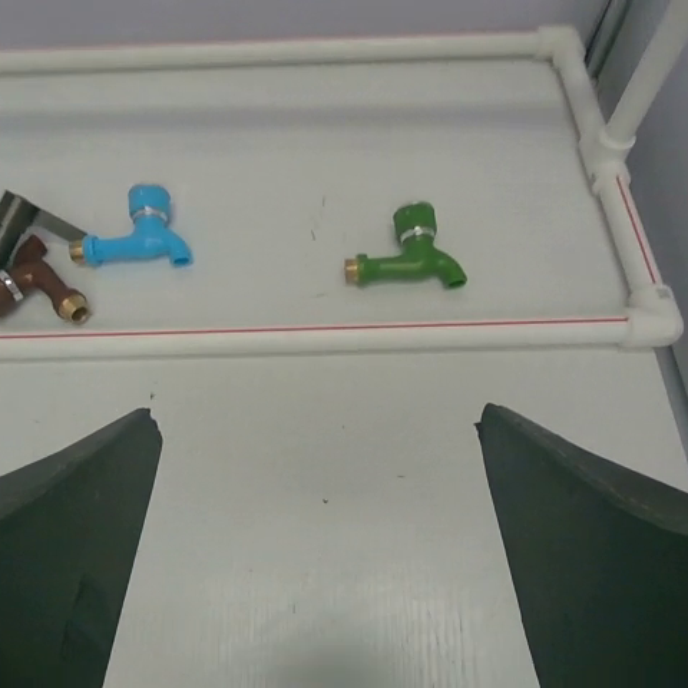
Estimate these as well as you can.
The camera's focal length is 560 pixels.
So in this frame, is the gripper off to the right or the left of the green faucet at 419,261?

left

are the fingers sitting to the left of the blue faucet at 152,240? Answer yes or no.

No.

